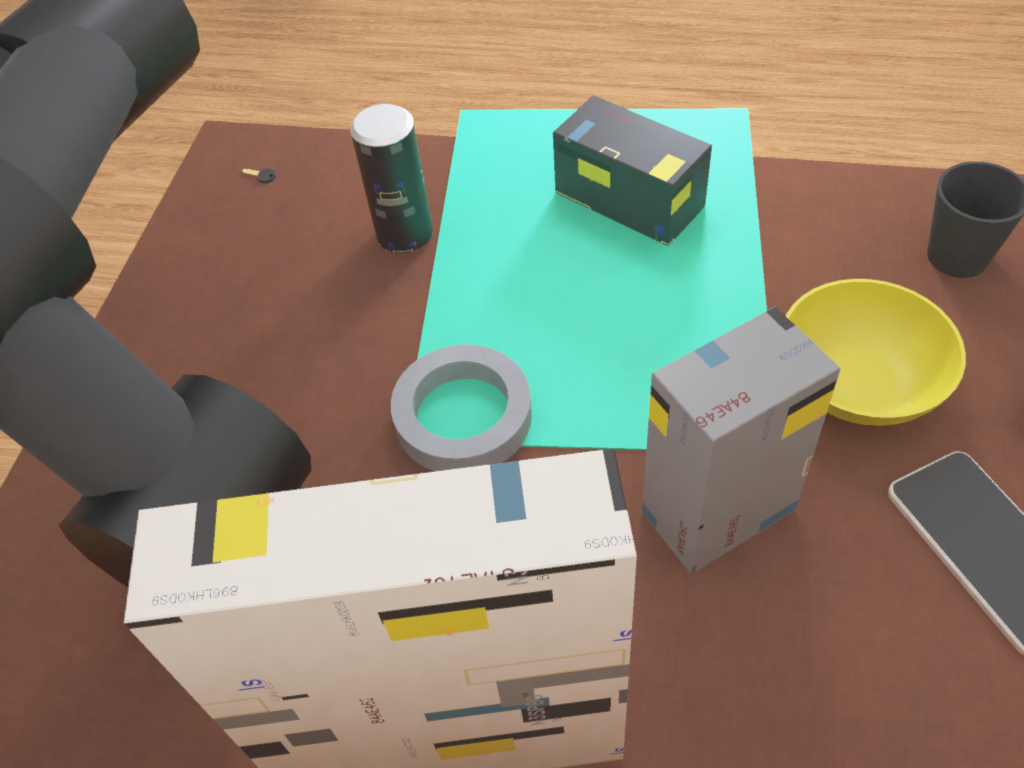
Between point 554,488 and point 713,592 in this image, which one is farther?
point 713,592

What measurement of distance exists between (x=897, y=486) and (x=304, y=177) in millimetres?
624

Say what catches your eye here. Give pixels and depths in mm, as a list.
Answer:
- bowl [882, 349]: 815 mm

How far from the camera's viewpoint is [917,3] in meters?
2.12

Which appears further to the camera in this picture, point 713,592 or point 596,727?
point 713,592

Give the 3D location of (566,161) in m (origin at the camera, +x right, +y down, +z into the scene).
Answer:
(0.050, -0.203, 0.913)

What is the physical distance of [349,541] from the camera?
426mm

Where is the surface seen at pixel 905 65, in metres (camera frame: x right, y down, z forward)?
(0.786, -0.636, 1.997)

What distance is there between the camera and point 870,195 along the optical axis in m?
0.93

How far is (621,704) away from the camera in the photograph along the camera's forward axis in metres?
0.56

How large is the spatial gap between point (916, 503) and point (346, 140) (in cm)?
64.8

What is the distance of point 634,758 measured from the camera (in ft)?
2.10

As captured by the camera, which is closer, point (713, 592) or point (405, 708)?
point (405, 708)

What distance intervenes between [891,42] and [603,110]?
1.40m

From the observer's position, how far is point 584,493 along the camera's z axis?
0.43 metres

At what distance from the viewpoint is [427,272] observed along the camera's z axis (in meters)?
0.91

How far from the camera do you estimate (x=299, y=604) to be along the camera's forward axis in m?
0.42

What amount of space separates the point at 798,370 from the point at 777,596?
18.5 centimetres
